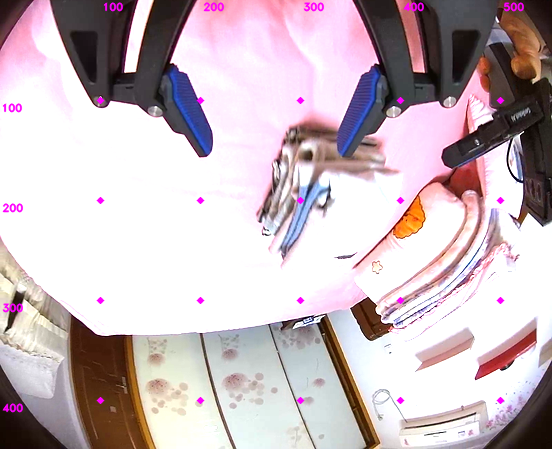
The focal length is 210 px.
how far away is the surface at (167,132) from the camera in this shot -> 29.1 centimeters.
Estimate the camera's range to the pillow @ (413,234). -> 67.4 centimeters.
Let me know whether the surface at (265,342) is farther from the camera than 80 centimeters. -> Yes.
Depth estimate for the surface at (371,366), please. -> 146.5 centimeters.
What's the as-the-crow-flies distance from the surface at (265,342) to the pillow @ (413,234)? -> 176.9 centimeters.
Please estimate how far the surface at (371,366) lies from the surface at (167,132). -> 228.5 centimeters.
